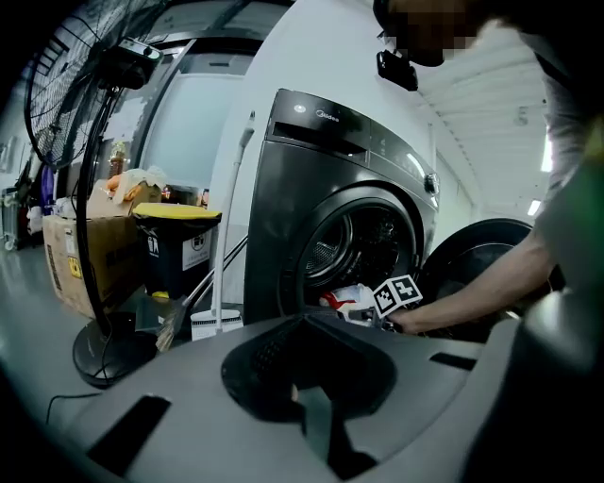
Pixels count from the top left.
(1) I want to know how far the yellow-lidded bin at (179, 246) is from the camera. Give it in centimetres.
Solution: 53.4
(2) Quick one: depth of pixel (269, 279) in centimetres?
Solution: 26.6
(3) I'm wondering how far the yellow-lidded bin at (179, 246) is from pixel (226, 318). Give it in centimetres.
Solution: 39.0
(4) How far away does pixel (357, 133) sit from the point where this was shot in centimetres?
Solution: 23.7
